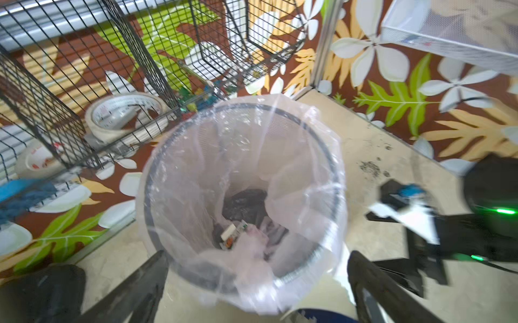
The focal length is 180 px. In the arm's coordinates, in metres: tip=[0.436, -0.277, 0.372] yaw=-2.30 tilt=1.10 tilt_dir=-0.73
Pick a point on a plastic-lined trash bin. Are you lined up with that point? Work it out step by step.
Plastic-lined trash bin: at (330, 156)
Going straight down, the gripper lands at: (258, 277)
Gap right in the image ≈ 0.092 m
Gap up in the image ≈ 0.122 m
Image right, in the arm's axes = (cos(yaw), sin(yaw)) = (cos(-2.30), sin(-2.30)) = (-0.666, -0.746)
Image up, in the arm's axes = (-sin(yaw), cos(yaw)) = (0.746, -0.666)
Move = gap right * image right + gap up * image up = 0.092 * (-0.666, -0.746) + 0.122 * (0.746, -0.666) = (0.030, -0.150) m
New position = tip + move = (0.436, -0.277) + (0.030, -0.150) = (0.466, -0.427) m
Distance to move = sqrt(0.030^2 + (-0.150)^2) = 0.153 m
Lined up (within 0.02 m)? 0.153 >= 0.02, so no
